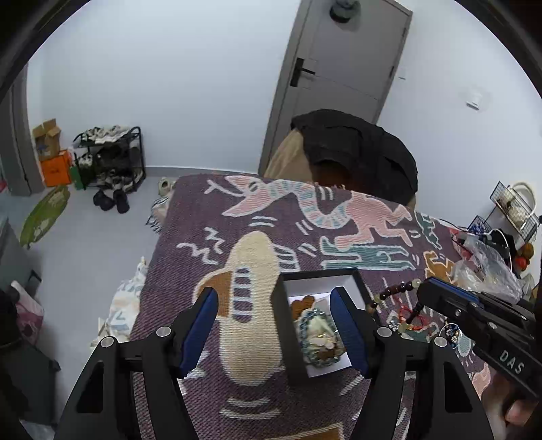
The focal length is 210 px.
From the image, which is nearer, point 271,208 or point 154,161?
point 271,208

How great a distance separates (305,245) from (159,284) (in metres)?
0.231

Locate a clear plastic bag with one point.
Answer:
[488,264]

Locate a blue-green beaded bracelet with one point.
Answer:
(317, 335)

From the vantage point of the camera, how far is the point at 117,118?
1.130m

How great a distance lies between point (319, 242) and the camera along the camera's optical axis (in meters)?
0.353

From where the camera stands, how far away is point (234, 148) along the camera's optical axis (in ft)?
5.109

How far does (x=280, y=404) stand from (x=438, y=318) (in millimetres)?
328

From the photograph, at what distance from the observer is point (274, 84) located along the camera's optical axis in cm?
120.8

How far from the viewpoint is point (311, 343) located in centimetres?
19.5

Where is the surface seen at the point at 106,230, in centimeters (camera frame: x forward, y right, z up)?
(110.0, -114.0, 3.6)

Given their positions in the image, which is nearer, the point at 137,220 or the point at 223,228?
the point at 223,228

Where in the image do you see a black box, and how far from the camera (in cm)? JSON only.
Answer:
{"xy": [318, 272], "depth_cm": 23.8}

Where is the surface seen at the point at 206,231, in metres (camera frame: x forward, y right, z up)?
(0.314, -0.103, 0.006)

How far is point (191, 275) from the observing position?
25.5 centimetres

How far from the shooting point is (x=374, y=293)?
297 mm

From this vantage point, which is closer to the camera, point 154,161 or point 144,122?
point 144,122

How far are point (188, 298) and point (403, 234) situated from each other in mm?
476

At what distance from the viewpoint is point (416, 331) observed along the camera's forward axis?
0.837 feet

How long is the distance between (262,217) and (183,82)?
1421 mm
